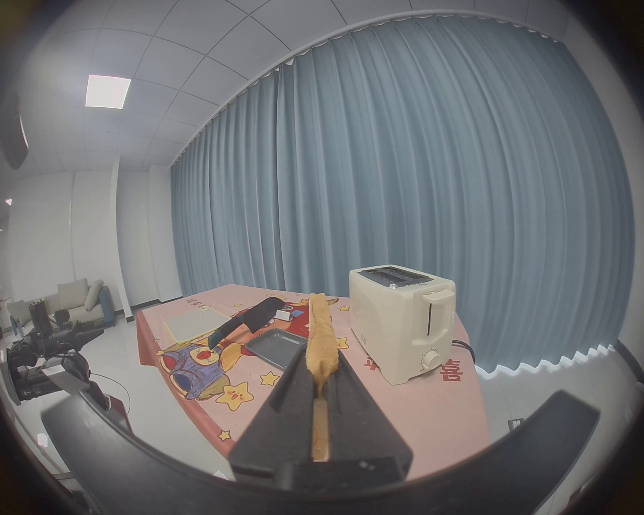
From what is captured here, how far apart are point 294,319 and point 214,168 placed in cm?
226.5

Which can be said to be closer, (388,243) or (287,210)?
(388,243)

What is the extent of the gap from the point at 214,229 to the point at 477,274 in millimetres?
2593

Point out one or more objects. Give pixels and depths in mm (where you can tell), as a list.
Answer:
- bread (319, 342)
- toaster (401, 321): 224 mm

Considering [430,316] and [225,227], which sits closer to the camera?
[430,316]

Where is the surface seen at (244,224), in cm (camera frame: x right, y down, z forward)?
(-80.2, -34.2, 172.1)

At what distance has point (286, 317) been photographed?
0.516 metres

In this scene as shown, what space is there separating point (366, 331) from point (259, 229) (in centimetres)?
141.7

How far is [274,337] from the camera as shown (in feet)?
1.375

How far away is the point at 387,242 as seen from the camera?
3.381 ft

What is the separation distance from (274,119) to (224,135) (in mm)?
883

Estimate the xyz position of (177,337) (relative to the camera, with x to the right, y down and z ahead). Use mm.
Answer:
(-426, 238, 395)

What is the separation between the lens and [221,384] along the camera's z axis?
9.95 inches

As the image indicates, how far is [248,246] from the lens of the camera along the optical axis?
168.5 cm

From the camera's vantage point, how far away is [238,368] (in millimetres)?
300

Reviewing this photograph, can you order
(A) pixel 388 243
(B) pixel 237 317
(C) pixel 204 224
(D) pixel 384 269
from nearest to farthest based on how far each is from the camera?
(D) pixel 384 269 < (B) pixel 237 317 < (A) pixel 388 243 < (C) pixel 204 224

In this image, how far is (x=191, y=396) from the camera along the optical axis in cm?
21.0

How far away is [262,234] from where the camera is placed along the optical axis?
1.524m
